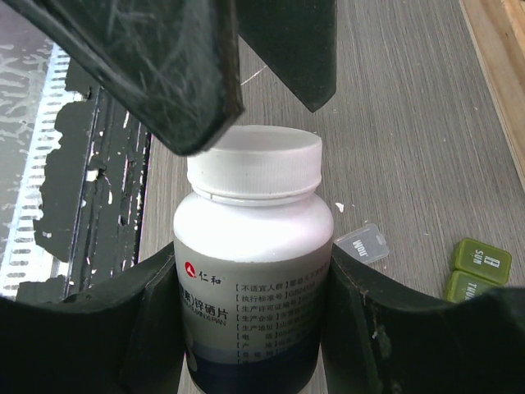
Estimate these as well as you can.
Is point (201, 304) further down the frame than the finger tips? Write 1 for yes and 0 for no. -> 1
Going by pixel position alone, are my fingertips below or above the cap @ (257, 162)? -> below
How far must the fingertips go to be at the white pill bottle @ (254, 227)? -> ~63 mm
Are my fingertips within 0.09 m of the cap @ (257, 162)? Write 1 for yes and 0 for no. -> 1
